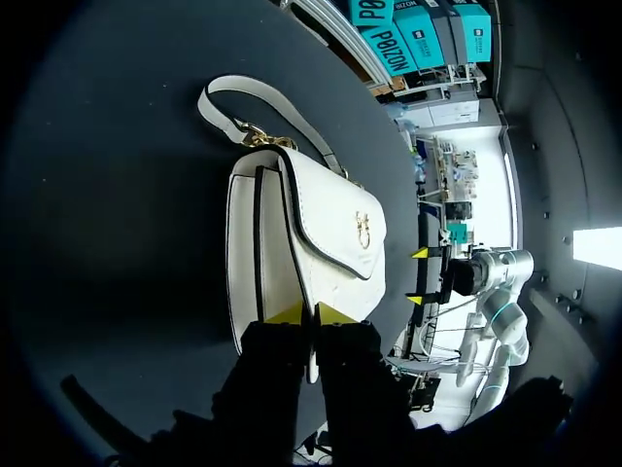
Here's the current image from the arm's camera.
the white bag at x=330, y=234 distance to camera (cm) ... 12.7
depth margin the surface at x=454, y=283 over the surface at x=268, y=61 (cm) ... 18.6
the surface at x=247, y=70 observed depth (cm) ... 15.8
